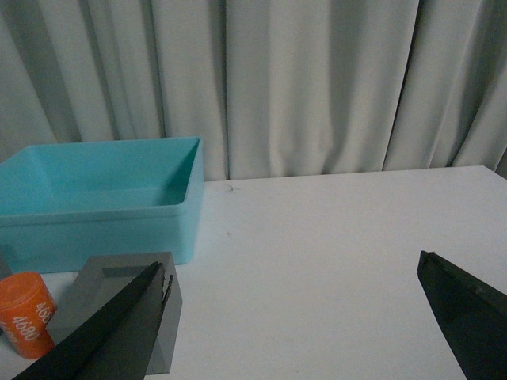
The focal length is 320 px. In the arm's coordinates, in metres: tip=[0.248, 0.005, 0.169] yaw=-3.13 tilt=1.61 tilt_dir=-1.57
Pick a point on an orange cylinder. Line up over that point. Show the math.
Orange cylinder: pixel (27, 304)
Going straight down, the gripper lands: below the image
Gap right in the image: about -0.225 m
Gap up in the image: about 0.133 m
Image right, in the arm's axes = (cos(yaw), sin(yaw)) = (cos(-3.13), sin(-3.13)) = (-1.000, -0.012)
Image up, in the arm's axes = (-sin(yaw), cos(yaw)) = (0.012, -1.000)
Move = gap right * image right + gap up * image up = -0.225 * (-1.000, -0.012) + 0.133 * (0.012, -1.000) = (0.227, -0.130) m
New position = tip + move = (0.248, 0.005) + (0.227, -0.130) = (0.475, -0.125) m
Distance to move = sqrt(0.227^2 + (-0.130)^2) = 0.262 m
Lined up before moving (within 0.02 m)? 0.262 >= 0.02, so no
